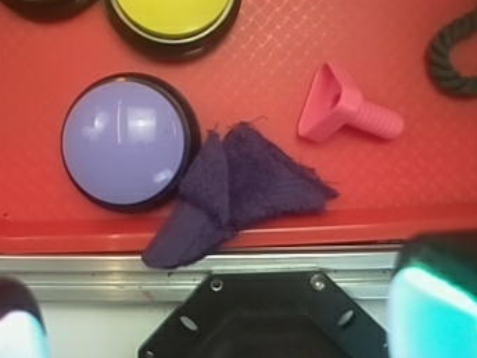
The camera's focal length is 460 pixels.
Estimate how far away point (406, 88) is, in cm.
29.3
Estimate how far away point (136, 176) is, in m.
0.26
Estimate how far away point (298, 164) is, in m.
0.29
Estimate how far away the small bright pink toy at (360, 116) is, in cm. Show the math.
True size ≈ 6.2 cm
Opposite edges: (306, 97), (403, 131)
Apparent size = √((403 - 306)² + (131 - 97)²) = 103 px
Distance from the camera = focal length × true size / apparent size = 460 × 6.2 / 103 = 27.7 cm
